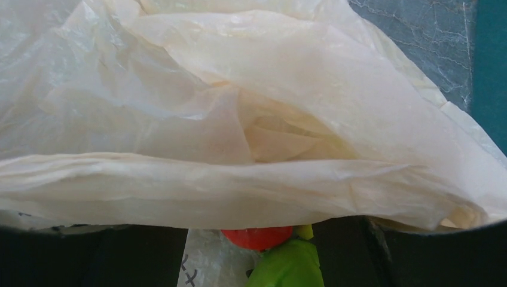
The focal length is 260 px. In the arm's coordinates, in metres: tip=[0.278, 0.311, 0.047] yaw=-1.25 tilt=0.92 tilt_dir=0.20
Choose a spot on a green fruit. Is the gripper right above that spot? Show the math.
Green fruit: at (290, 268)
Where the gripper would land: (250, 174)
Gap right in the image ~ 0.022 m
Gap up in the image ~ -0.055 m
Image right, in the arm's axes = (cos(yaw), sin(yaw)) = (cos(-1.25), sin(-1.25)) = (0.315, -0.949)
Image up, in the arm's axes = (-sin(yaw), cos(yaw)) = (0.949, 0.315)
Move = gap right * image right + gap up * image up = 0.022 * (0.315, -0.949) + (-0.055) * (0.949, 0.315) = (-0.045, -0.038) m
New position = tip + move = (0.278, 0.311) + (-0.045, -0.038) = (0.233, 0.273) m
Distance to move = sqrt((-0.045)**2 + (-0.038)**2) = 0.059 m
Lined up (within 0.02 m)? 0.059 >= 0.02, so no
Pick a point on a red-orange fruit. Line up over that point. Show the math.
Red-orange fruit: at (257, 236)
Where the gripper would land: (250, 174)
Gap right in the image ~ 0.003 m
Gap up in the image ~ -0.036 m
Image right, in the arm's axes = (cos(yaw), sin(yaw)) = (cos(-1.25), sin(-1.25)) = (0.315, -0.949)
Image up, in the arm's axes = (-sin(yaw), cos(yaw)) = (0.949, 0.315)
Move = gap right * image right + gap up * image up = 0.003 * (0.315, -0.949) + (-0.036) * (0.949, 0.315) = (-0.033, -0.014) m
New position = tip + move = (0.278, 0.311) + (-0.033, -0.014) = (0.245, 0.297) m
Distance to move = sqrt((-0.033)**2 + (-0.014)**2) = 0.036 m
Lined up to begin with (within 0.02 m)? 0.036 >= 0.02, so no
